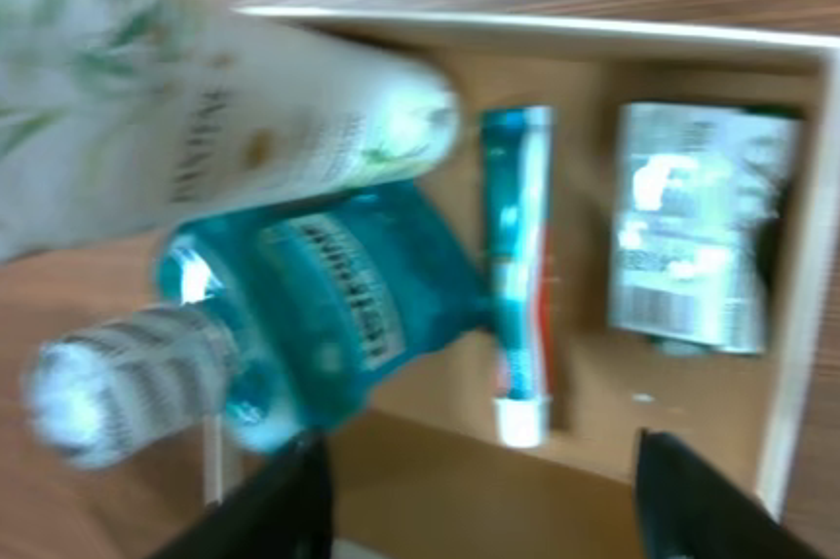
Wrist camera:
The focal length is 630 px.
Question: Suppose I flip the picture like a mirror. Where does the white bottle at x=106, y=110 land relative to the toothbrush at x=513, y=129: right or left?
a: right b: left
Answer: a

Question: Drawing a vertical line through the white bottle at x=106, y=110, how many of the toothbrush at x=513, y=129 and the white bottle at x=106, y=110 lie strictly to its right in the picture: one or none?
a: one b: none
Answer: a

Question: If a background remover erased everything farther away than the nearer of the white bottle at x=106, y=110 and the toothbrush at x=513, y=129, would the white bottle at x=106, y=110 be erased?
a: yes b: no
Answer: b

